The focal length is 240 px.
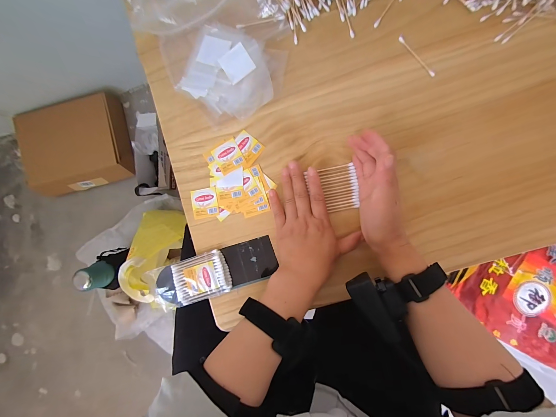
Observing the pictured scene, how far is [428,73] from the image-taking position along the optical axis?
0.33 metres

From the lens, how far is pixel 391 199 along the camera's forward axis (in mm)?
246

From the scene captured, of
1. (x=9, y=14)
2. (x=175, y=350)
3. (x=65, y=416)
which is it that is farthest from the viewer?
(x=65, y=416)

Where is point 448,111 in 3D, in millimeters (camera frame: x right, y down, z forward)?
(234, -134, 326)

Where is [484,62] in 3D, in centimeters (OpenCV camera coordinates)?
(28.1, -19.8, 32.4)

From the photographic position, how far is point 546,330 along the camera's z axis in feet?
2.57

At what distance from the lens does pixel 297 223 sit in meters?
0.32

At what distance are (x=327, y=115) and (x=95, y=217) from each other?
1.08 meters

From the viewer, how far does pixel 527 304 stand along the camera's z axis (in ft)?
2.57

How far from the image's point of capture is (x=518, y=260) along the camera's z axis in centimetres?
79.0

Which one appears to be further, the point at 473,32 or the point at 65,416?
the point at 65,416

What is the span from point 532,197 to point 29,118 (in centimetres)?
147.2

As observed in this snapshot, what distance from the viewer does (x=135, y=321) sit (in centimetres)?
86.7

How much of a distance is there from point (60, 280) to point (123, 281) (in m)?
0.67

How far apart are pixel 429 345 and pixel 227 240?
0.887 feet

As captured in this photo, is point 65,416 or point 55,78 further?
point 65,416

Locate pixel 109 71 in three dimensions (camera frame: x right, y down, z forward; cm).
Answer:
(-77.9, -63.3, 110.1)

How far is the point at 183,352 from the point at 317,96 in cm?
44.1

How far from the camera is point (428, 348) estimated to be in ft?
0.80

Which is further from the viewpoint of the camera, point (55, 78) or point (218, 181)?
point (55, 78)

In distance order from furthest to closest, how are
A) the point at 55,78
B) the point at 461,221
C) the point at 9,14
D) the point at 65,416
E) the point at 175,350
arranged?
1. the point at 65,416
2. the point at 55,78
3. the point at 9,14
4. the point at 175,350
5. the point at 461,221

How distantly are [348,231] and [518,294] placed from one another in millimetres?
878

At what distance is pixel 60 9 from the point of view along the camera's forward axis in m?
0.91
